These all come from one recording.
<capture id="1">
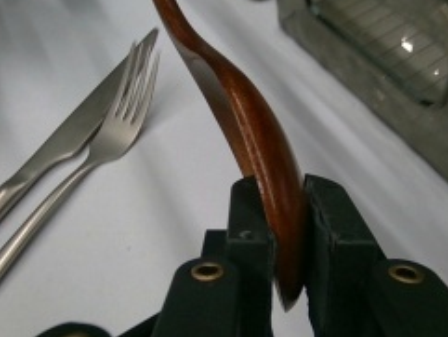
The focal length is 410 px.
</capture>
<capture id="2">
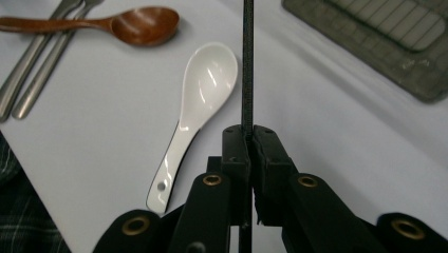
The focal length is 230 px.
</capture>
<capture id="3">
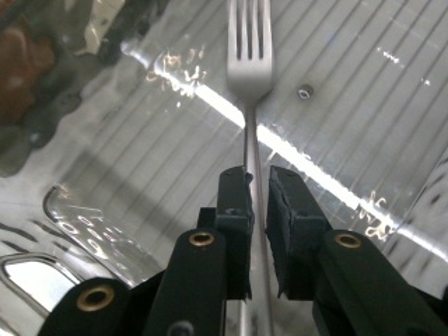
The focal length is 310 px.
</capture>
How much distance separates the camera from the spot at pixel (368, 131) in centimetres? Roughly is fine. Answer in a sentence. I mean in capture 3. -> The depth at the spot at pixel (368, 131) is 15 cm.
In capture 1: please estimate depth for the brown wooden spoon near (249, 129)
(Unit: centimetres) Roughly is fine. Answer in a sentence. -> From where the picture was taken, the brown wooden spoon near (249, 129) is about 9 cm away.
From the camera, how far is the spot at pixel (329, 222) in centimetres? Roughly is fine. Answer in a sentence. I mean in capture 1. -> The spot at pixel (329, 222) sits 8 cm from the camera.
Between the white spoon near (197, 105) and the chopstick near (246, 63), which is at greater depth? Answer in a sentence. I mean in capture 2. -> Of the white spoon near (197, 105) and the chopstick near (246, 63), the one with the larger depth is the white spoon.
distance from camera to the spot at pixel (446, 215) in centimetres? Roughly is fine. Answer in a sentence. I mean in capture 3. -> Seen from the camera, the spot at pixel (446, 215) lies at a depth of 12 cm.
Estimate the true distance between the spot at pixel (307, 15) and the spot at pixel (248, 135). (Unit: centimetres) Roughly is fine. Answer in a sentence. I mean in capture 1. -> The vector from the spot at pixel (307, 15) to the spot at pixel (248, 135) has a length of 13 cm.
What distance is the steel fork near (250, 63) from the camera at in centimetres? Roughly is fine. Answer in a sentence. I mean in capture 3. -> The steel fork near (250, 63) has a depth from the camera of 16 cm.
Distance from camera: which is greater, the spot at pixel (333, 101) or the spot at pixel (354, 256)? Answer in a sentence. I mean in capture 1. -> Measured from the camera, the farther of the spot at pixel (333, 101) and the spot at pixel (354, 256) is the spot at pixel (333, 101).
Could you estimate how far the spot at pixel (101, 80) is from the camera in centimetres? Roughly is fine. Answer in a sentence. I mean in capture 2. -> The distance between the lens and the spot at pixel (101, 80) is 21 cm.
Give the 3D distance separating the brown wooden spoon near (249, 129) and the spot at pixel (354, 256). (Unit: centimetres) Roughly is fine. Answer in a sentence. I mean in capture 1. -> Taking depth into account, the brown wooden spoon near (249, 129) and the spot at pixel (354, 256) are 3 cm apart.
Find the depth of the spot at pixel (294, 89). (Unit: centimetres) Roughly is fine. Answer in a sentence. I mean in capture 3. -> The spot at pixel (294, 89) lies at roughly 16 cm from the camera.
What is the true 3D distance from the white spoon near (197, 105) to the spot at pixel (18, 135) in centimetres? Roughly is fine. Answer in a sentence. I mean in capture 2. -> The actual distance between the white spoon near (197, 105) and the spot at pixel (18, 135) is close to 16 cm.
